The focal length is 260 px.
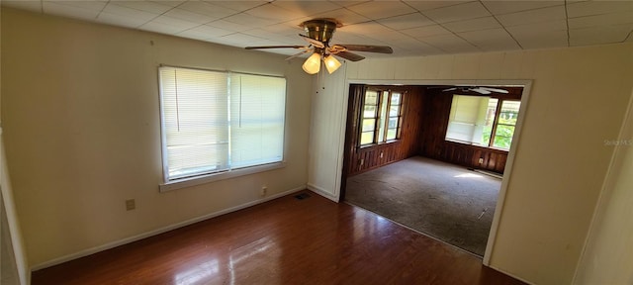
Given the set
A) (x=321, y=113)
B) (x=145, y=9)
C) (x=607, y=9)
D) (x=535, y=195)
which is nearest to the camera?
(x=607, y=9)

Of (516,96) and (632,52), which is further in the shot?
(516,96)

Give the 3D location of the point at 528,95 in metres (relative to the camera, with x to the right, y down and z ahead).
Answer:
(2.06, -0.46, 2.52)

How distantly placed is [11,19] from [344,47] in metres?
2.64

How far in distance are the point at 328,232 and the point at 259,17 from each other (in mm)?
2679

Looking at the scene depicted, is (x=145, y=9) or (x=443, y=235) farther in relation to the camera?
(x=443, y=235)

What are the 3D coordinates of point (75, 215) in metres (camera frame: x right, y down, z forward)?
(-2.38, 0.72, 2.56)

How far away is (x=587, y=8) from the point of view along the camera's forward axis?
4.33ft

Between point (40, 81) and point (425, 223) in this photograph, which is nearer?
point (40, 81)

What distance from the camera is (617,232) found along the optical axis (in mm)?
1592

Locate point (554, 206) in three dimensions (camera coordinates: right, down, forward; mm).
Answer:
(2288, 614, 2496)

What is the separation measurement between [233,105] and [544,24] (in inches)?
125

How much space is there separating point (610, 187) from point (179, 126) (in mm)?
4120

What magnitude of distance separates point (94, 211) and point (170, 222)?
0.79 metres

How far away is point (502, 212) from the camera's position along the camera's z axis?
2.79 metres

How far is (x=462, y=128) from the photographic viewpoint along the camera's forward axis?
289 inches

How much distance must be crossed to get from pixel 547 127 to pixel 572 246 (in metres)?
1.14

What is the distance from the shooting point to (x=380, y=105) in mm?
6234

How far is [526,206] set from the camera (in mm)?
2652

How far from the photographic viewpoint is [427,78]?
3246mm

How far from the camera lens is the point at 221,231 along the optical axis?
3299mm

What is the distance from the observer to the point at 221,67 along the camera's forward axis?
3277 mm

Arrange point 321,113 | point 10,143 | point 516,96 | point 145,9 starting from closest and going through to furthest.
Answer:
point 145,9
point 10,143
point 321,113
point 516,96
